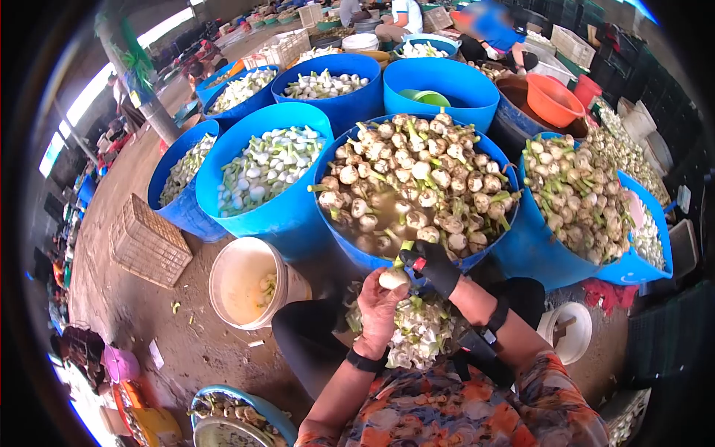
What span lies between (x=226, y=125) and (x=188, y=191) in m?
0.381

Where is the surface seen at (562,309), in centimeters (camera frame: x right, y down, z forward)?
(68.3, 29.6, 56.6)

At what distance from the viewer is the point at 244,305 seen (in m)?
0.748

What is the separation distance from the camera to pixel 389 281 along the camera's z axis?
375 millimetres

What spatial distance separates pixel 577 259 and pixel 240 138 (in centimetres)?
133.1

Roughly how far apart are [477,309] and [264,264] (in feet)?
2.636

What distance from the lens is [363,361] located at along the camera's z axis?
1.039ft

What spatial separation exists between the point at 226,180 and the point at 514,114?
1252mm

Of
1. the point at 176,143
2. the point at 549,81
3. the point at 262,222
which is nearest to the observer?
the point at 262,222

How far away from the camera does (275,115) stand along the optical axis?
0.861 m

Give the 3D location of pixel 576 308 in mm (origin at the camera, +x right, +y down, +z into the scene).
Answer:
(765, 305, 552)

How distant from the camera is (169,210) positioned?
0.654 meters

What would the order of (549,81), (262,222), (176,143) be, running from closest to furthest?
(262,222)
(549,81)
(176,143)

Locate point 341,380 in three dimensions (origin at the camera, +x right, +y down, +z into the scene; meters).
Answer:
(-0.050, 0.246, 0.304)

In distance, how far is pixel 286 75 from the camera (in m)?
1.017

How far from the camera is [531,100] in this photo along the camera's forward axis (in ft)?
2.594

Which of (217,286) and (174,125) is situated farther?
(174,125)

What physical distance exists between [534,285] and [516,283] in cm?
5.1

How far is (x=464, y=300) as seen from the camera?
0.330 m

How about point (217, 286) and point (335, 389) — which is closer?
point (335, 389)

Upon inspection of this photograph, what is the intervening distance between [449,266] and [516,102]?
107.3 cm

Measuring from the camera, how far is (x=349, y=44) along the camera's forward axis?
1349 mm
